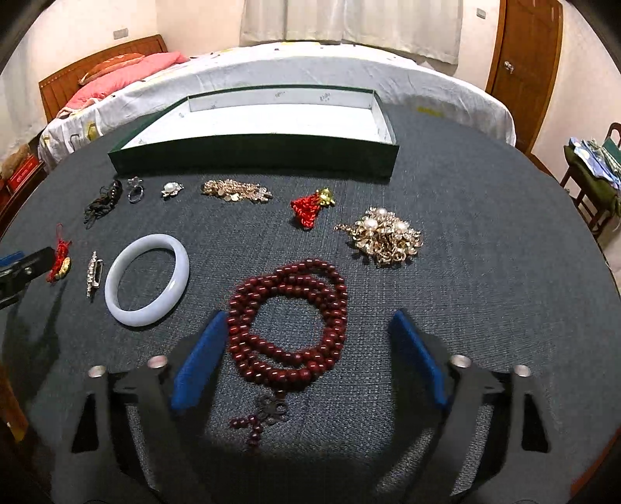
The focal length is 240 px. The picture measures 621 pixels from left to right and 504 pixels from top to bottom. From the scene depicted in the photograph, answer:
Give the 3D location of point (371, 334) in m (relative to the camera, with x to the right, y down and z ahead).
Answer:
(0.031, 0.043, 0.115)

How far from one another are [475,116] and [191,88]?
0.734 m

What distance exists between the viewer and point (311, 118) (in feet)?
0.940

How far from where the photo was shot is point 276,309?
0.123 meters

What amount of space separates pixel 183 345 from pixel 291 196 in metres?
0.135

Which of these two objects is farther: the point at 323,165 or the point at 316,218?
the point at 323,165

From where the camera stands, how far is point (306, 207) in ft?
0.523

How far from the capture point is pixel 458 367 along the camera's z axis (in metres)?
0.064

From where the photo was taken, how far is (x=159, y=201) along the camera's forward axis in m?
0.183

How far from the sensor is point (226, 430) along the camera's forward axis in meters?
0.082

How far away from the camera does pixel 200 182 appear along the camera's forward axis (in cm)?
19.8

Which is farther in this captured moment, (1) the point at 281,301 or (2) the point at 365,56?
(2) the point at 365,56

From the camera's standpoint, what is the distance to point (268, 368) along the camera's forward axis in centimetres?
10.0

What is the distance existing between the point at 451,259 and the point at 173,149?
0.261 m

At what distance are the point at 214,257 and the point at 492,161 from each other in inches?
15.10

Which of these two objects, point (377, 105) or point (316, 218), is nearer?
point (316, 218)

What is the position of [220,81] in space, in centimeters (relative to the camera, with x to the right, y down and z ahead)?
(-22.7, -42.3, 45.9)

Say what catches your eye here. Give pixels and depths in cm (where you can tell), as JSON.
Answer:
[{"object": "pale jade bangle", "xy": [147, 279]}, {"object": "dark red bead necklace", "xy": [289, 317]}, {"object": "crystal clip", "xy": [94, 271]}, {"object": "small red charm", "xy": [308, 207], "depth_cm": 16.0}, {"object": "pearl brooch", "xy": [171, 189], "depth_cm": 18.5}, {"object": "gold chain", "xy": [236, 191]}]
